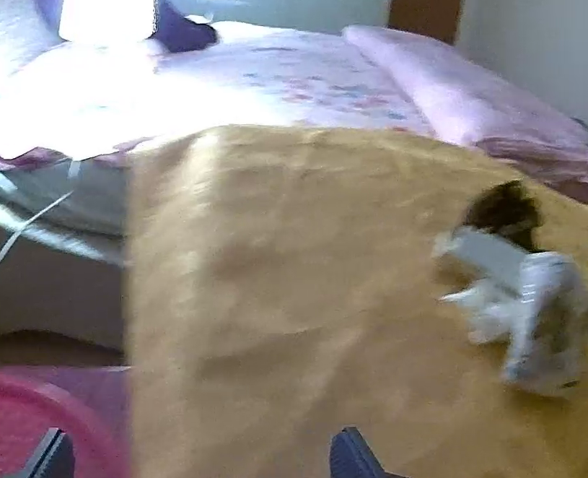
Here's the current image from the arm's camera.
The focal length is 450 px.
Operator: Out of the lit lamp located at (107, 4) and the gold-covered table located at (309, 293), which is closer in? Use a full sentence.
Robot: Depth-wise, of the lit lamp located at (107, 4) and the gold-covered table located at (309, 293), the nearer is the gold-covered table.
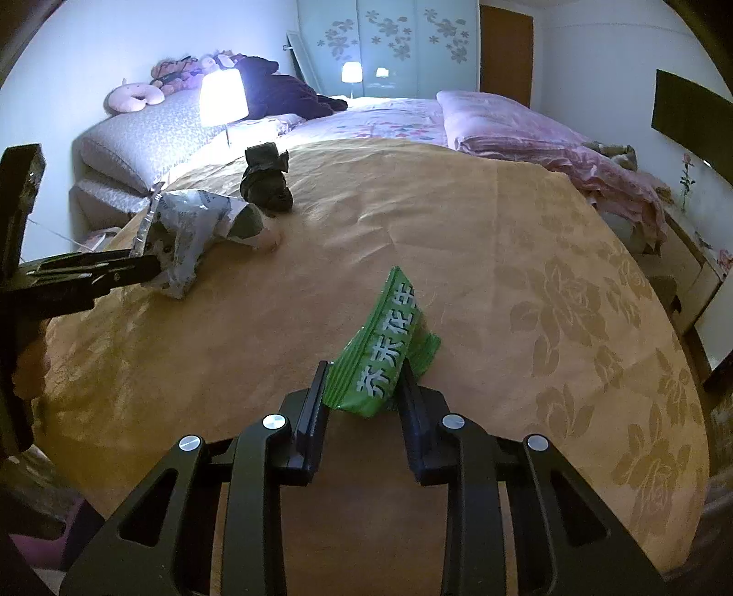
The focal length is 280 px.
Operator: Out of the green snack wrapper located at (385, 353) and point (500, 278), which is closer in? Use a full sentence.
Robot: Depth-wise, of the green snack wrapper located at (385, 353) and point (500, 278), the nearer is the green snack wrapper located at (385, 353).
